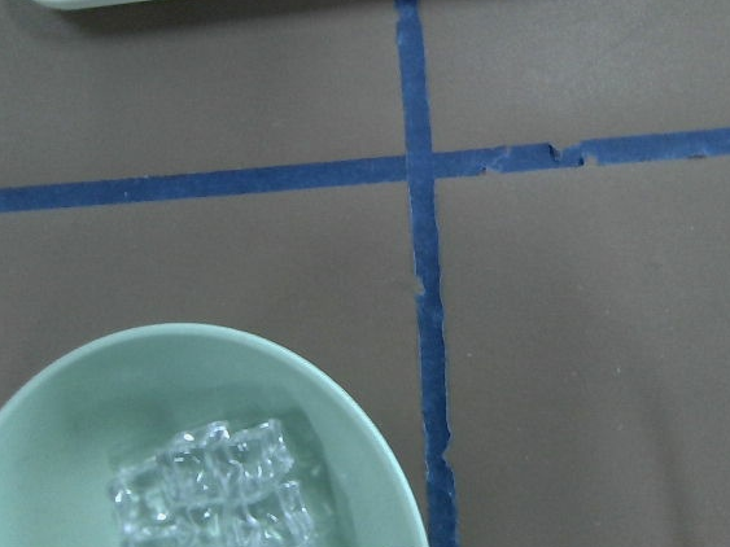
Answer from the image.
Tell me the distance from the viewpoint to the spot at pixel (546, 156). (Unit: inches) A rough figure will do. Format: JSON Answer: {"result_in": 9}
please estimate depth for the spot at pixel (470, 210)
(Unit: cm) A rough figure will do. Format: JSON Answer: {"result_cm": 22}
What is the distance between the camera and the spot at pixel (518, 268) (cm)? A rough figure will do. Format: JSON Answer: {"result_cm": 21}
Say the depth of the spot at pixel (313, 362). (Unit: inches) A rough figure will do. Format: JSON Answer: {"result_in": 9}
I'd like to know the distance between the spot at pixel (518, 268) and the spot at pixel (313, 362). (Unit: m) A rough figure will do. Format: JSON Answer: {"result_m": 0.08}
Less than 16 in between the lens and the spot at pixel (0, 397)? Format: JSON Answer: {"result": true}
